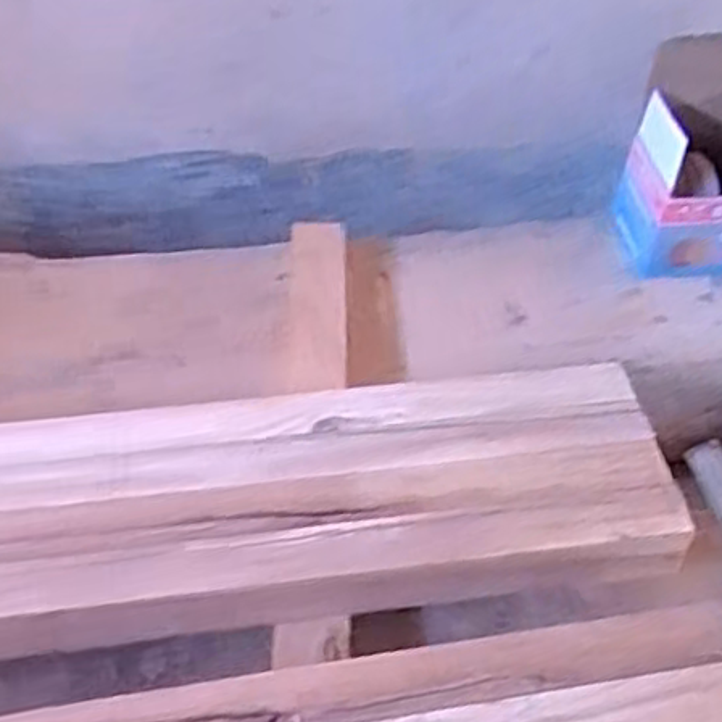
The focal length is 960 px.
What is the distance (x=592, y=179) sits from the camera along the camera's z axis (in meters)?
1.078

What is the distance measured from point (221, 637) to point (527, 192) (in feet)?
2.061

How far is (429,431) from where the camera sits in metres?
0.716

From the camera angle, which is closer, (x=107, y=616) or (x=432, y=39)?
(x=107, y=616)

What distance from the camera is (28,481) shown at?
26.40 inches

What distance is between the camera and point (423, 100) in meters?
1.003

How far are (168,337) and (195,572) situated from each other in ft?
1.041

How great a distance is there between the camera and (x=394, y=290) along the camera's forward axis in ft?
3.088

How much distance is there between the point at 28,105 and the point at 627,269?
0.626 m

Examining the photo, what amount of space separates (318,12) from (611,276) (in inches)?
14.98

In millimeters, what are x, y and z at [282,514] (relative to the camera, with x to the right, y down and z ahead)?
(-53, 104, 658)

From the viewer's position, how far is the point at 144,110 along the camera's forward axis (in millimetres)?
975

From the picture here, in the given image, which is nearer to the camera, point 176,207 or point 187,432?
point 187,432

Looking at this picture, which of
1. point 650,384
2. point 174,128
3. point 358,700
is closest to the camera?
point 358,700

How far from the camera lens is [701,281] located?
0.951 meters

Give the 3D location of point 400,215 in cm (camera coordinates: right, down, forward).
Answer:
(4.6, -16.9, 111.3)

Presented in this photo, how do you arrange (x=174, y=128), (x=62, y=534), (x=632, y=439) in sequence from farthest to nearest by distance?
(x=174, y=128) → (x=632, y=439) → (x=62, y=534)

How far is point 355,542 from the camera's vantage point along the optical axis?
64.4 cm

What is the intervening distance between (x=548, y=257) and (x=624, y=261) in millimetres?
77

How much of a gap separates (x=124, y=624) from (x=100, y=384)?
0.271 metres

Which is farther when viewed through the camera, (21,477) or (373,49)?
(373,49)

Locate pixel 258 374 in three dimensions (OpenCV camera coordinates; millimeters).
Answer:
(-91, 12, 857)

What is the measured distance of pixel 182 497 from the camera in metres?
0.665
